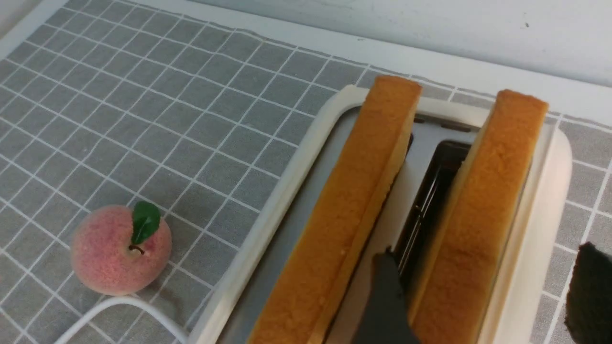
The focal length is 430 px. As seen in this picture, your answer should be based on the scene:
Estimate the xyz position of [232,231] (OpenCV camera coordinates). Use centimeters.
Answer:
(-7.8, 4.9, 40.9)

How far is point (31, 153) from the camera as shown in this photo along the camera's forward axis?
54.3 centimetres

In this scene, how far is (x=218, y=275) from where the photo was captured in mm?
388

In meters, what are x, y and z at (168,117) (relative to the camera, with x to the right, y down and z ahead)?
(-0.174, -0.075, 0.517)

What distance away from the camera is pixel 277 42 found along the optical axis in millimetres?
541

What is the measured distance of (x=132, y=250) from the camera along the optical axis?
351 millimetres

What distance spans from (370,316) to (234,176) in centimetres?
37.0

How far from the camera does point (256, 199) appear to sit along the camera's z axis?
42.2 cm

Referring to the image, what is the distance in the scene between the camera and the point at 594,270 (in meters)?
0.097

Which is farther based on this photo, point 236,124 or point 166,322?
point 236,124

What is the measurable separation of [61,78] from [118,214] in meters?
0.364

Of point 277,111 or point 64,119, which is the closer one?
point 277,111

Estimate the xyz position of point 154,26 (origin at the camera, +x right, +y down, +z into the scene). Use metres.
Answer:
(-0.230, -0.220, 0.626)

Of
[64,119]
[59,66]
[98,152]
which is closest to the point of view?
[98,152]

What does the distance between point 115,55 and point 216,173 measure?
0.291 metres

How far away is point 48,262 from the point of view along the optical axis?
44.5cm

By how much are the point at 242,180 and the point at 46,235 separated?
8.75 inches

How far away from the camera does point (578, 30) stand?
369 mm

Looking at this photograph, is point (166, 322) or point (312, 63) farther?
point (312, 63)

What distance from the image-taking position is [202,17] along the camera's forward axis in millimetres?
606

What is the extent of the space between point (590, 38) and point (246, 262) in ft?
1.183

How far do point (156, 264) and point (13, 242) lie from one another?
0.726 feet

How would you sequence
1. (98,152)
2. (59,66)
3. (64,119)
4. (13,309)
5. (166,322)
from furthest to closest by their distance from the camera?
(59,66)
(64,119)
(98,152)
(13,309)
(166,322)
